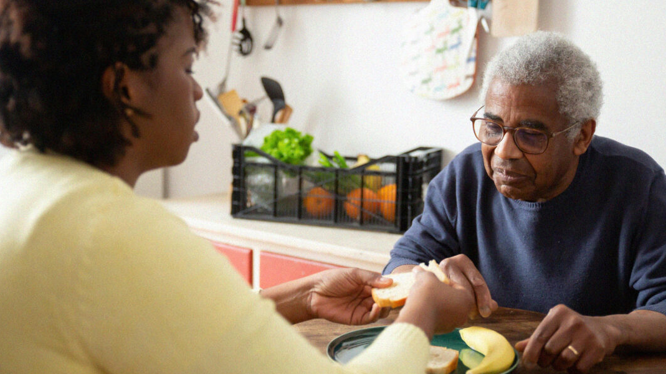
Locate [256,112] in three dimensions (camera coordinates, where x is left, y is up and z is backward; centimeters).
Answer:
(35, 35, -303)

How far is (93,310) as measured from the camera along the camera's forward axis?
693mm

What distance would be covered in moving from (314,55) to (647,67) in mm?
1423

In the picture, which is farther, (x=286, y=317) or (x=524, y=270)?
(x=524, y=270)

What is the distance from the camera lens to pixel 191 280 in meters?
0.72

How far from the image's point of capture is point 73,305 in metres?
0.69

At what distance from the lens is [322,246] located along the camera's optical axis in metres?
2.23

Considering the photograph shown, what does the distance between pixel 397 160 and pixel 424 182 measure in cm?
28

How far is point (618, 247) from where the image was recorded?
161 centimetres

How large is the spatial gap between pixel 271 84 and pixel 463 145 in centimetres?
92

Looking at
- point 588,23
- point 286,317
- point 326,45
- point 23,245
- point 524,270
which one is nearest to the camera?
point 23,245

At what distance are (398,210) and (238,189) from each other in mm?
656

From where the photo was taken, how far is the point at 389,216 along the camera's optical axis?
7.83 ft

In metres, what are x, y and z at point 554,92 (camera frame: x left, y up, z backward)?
(-0.52, 0.22, -1.54)

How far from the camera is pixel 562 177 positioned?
1.64m

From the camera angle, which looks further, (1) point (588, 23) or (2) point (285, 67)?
(2) point (285, 67)

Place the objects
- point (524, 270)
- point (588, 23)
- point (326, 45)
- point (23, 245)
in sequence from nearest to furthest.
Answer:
point (23, 245)
point (524, 270)
point (588, 23)
point (326, 45)

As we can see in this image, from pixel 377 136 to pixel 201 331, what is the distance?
2157 mm

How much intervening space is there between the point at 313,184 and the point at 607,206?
46.6 inches

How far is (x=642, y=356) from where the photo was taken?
4.18 ft

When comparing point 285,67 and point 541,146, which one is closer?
point 541,146

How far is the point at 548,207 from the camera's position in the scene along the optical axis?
65.3 inches

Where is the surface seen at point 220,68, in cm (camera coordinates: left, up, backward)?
(55, 58, -318)
